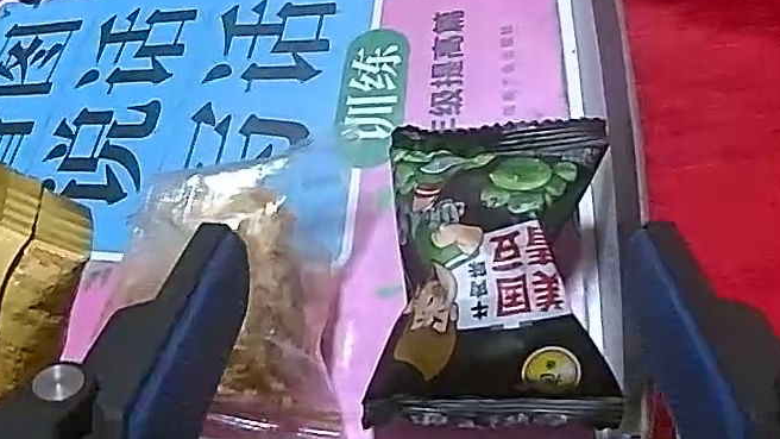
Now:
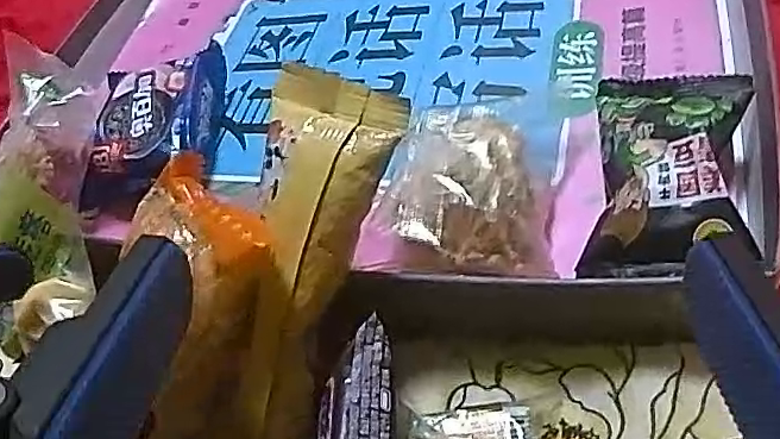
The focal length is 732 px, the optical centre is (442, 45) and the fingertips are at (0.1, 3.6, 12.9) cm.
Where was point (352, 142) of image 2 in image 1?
[22, 266]
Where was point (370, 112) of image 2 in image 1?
[44, 222]
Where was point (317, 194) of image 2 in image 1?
out of view
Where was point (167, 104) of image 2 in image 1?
out of view
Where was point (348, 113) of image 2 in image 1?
[19, 221]
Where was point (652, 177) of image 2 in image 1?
[461, 285]
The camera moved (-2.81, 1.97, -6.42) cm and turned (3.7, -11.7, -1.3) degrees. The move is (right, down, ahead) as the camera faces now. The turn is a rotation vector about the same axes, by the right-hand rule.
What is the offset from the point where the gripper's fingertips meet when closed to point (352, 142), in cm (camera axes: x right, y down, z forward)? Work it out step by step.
Same point in image 1: (22, 266)
Lens distortion: too large to triangulate
Depth by eye ≈ 17.9 cm
Right of the camera = (x - centre x) × depth / focal length = (352 - 442) × 17.9 / 732 = -2.2 cm
Down from the camera = (y - centre y) × depth / focal length = (142 - 45) × 17.9 / 732 = 2.4 cm
Offset = (right, down, depth) - fingertips = (-2.2, 2.4, 17.9) - (0.1, 3.6, 12.9) = (-2.3, -1.2, 5.0) cm
Between the fingers? no
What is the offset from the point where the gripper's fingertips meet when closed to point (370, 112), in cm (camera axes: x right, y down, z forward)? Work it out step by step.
Same point in image 1: (44, 222)
Lens distortion: too large to triangulate
Depth by eye ≈ 18.3 cm
Right of the camera = (x - centre x) × depth / focal length = (370 - 442) × 18.3 / 732 = -1.8 cm
Down from the camera = (y - centre y) × depth / focal length = (112 - 45) × 18.3 / 732 = 1.7 cm
Offset = (right, down, depth) - fingertips = (-1.8, 1.7, 18.3) - (0.1, 3.6, 12.9) = (-1.9, -1.9, 5.4) cm
Between the fingers? no
